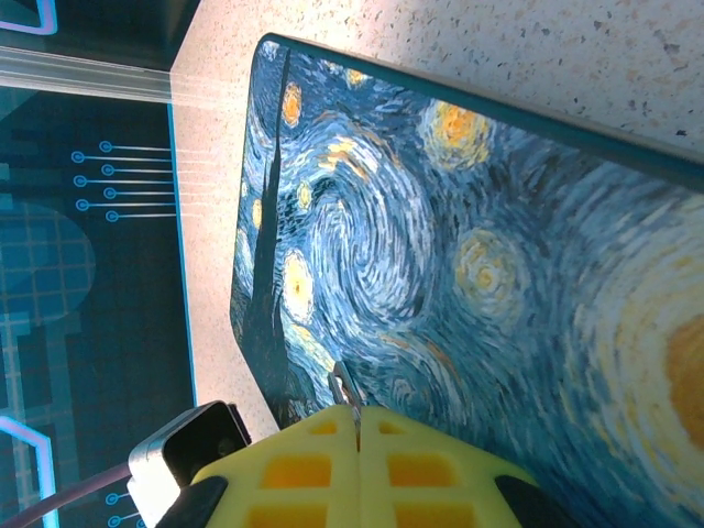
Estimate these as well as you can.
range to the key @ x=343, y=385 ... 11.7 centimetres
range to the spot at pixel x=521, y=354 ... 6.8 centimetres
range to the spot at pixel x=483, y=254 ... 7.3 centimetres
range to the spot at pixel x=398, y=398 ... 9.7 centimetres
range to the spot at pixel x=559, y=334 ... 6.2 centimetres
